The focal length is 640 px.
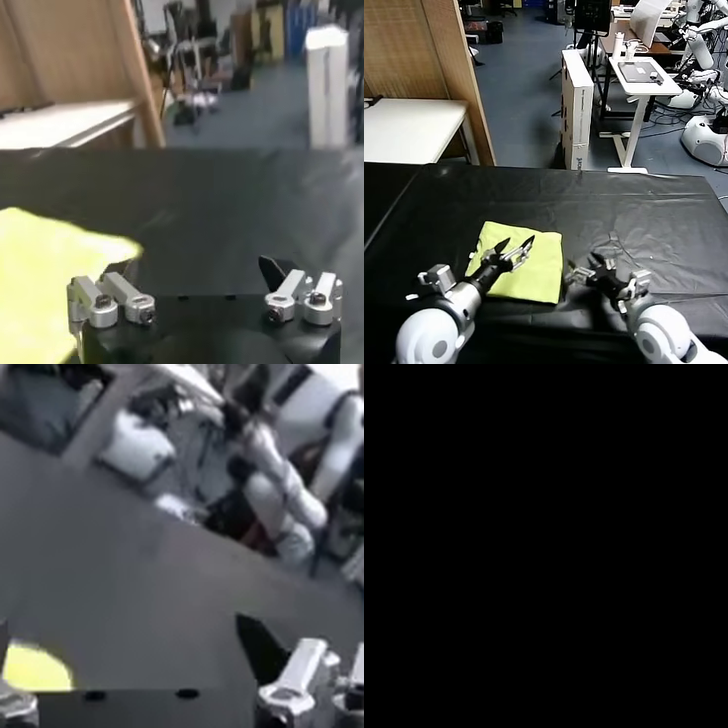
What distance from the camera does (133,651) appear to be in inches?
19.04

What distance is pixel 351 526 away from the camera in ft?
14.845

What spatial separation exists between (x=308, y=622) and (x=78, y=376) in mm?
3342

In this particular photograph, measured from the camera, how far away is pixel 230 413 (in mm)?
1752

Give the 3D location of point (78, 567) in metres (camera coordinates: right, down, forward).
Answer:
(-0.085, 0.017, 0.519)

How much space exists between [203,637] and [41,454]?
0.244 metres

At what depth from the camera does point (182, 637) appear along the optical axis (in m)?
0.547

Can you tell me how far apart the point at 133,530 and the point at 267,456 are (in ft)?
4.088

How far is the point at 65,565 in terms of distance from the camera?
508 mm

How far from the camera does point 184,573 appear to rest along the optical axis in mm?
649

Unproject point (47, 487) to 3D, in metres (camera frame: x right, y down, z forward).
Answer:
(-0.128, -0.056, 0.594)

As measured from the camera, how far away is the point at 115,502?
0.672 m

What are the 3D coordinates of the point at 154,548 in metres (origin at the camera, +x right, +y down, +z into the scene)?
(-0.029, 0.001, 0.648)

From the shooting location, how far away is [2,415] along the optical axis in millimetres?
2752

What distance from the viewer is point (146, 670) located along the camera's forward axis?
18.73 inches
